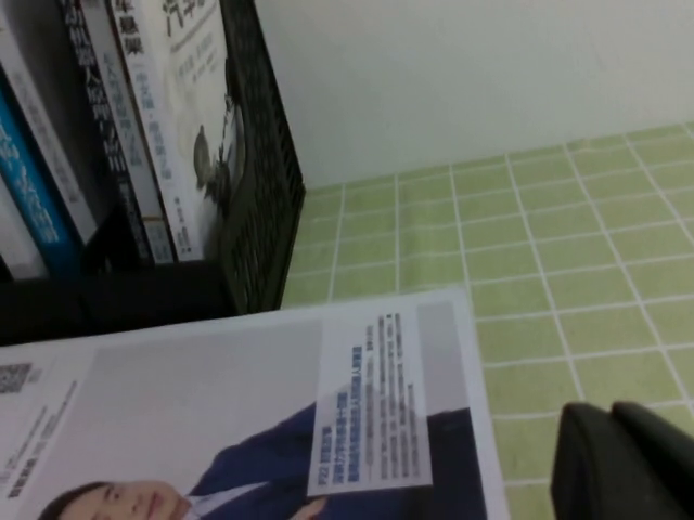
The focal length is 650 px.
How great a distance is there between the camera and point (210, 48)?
15.02 inches

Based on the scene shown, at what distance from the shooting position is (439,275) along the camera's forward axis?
44.3 centimetres

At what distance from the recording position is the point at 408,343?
11.17 inches

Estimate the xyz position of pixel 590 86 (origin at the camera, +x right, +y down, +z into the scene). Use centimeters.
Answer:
(19.7, -14.3, 51.8)

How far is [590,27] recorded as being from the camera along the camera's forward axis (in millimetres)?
493

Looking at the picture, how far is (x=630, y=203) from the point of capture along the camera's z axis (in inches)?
17.99

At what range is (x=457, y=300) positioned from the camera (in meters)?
0.30

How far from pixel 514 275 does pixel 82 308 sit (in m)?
0.26

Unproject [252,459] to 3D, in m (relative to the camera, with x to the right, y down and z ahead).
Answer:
(-0.034, 0.075, 0.256)

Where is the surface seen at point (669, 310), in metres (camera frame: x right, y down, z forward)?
(0.185, 0.024, 0.369)

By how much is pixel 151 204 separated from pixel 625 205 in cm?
31.5

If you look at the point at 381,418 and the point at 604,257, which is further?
the point at 604,257

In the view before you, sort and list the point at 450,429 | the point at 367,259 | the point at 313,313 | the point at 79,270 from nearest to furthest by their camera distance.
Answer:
the point at 450,429
the point at 313,313
the point at 79,270
the point at 367,259

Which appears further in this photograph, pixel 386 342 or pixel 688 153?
pixel 688 153

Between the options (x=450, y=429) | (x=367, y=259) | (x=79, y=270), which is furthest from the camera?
(x=367, y=259)

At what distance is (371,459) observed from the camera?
24.2 centimetres

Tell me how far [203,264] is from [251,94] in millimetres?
166

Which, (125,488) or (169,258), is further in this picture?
(169,258)

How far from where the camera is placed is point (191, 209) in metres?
0.34

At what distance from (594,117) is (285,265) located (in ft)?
0.91

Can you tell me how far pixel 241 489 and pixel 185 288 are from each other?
0.443ft

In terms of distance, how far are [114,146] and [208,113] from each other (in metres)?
0.06

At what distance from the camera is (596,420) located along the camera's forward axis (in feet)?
0.34
